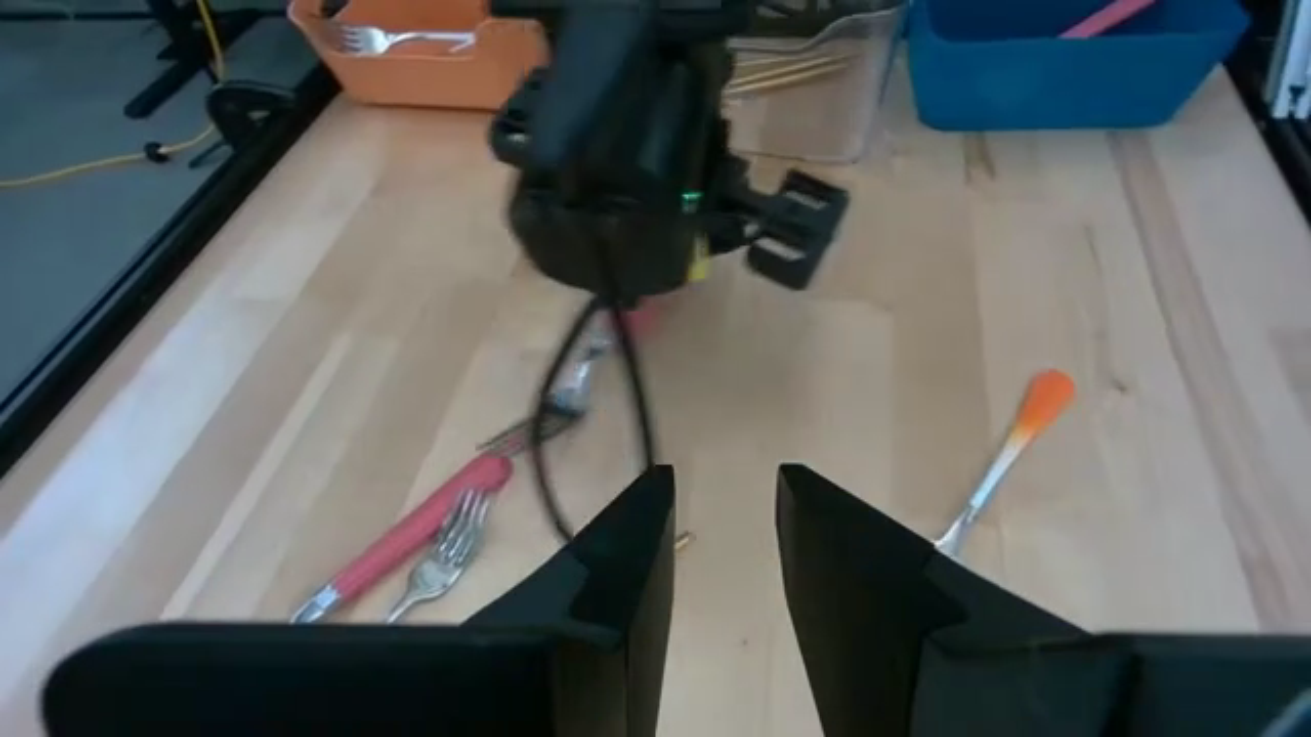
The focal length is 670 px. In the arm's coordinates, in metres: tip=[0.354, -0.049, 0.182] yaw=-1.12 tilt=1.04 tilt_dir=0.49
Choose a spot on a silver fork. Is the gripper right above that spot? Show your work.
Silver fork: pixel (439, 570)
Where the gripper would land: (724, 733)
Error right in the picture ≈ -0.129 m
Error up in the picture ≈ 0.071 m
Picture right, in the arm's axes = (cos(yaw), sin(yaw)) = (cos(-1.12), sin(-1.12)) = (0.436, -0.900)
Picture up, in the arm's axes = (-sin(yaw), cos(yaw)) = (0.900, 0.436)
Move = error right × picture right + error up × picture up = -0.129 × (0.436, -0.900) + 0.071 × (0.900, 0.436) = (0.008, 0.147) m
Target = tip + move = (0.354, -0.049) + (0.008, 0.147) = (0.362, 0.098) m
Length of the move = √(0.008² + 0.147²) = 0.147 m
Lined up (within 0.02 m)? 0.147 ≥ 0.02, so no
